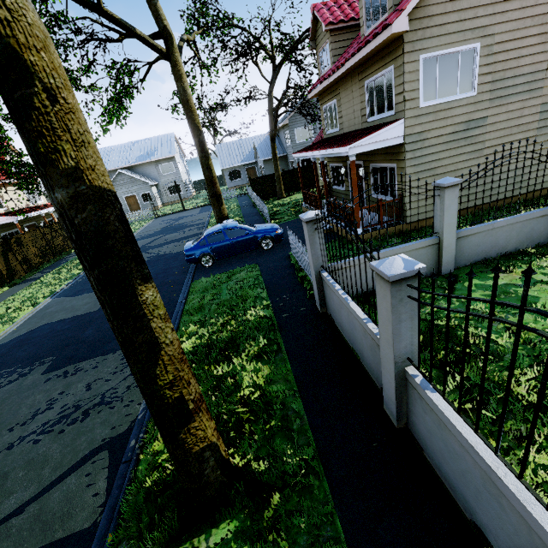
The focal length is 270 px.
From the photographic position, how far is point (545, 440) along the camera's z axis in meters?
3.32

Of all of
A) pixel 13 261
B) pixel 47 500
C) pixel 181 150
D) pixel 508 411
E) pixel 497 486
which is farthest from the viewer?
pixel 181 150

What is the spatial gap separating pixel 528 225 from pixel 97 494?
35.2 ft

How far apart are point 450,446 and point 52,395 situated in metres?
7.87

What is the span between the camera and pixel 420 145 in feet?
30.5

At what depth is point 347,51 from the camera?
11.6 m

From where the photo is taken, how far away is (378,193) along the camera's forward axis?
11.8m

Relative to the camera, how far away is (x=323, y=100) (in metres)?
14.9

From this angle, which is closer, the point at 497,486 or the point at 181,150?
the point at 497,486

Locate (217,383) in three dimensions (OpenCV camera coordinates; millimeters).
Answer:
(-1128, 2196, 5512)

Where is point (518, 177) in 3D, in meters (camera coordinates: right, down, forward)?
(9.21, -3.63, 10.33)

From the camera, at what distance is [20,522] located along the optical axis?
3.91 metres

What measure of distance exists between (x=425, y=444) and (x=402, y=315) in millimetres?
1726

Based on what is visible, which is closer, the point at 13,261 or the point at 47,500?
the point at 47,500

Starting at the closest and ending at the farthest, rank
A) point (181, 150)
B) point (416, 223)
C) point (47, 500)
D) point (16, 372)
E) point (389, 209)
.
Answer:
point (47, 500), point (16, 372), point (416, 223), point (389, 209), point (181, 150)

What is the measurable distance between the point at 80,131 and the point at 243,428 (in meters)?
4.36

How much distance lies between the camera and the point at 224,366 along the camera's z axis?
18.9ft

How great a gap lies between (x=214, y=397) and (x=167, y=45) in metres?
18.1

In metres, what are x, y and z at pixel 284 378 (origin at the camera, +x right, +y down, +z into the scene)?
(0.20, 1.98, 5.18)

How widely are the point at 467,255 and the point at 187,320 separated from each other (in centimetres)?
783

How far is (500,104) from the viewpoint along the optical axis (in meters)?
9.20

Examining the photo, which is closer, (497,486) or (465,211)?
(497,486)

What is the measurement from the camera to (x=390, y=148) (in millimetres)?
10023
